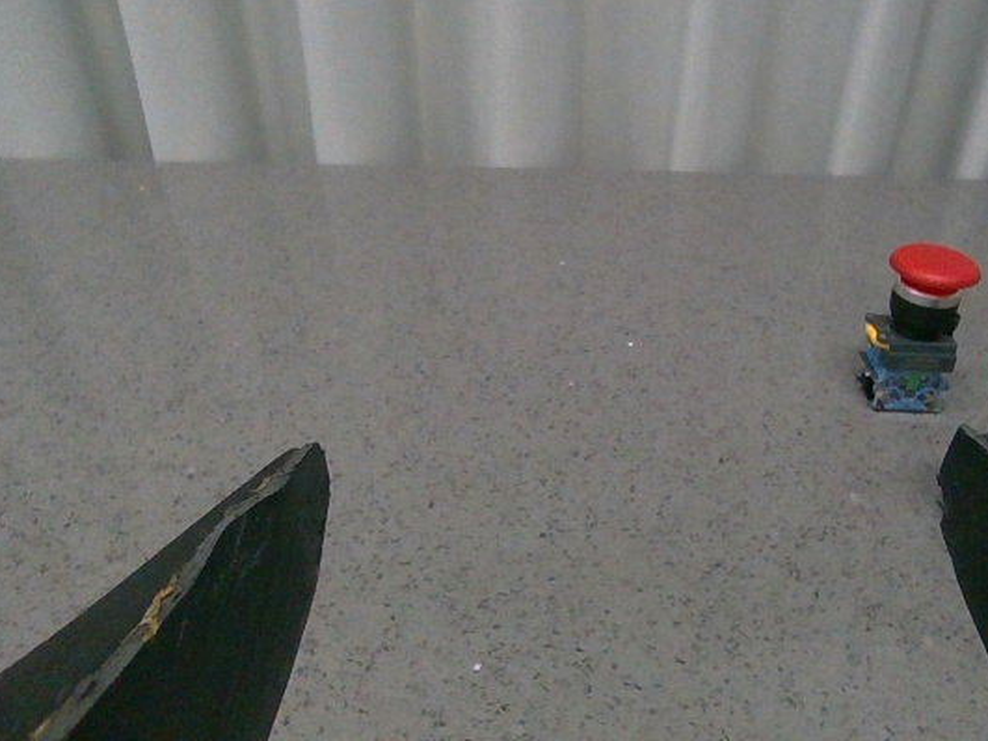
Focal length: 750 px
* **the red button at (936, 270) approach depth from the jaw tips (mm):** 215
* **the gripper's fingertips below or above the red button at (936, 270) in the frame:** below
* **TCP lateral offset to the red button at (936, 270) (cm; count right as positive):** +16
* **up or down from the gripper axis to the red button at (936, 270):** down
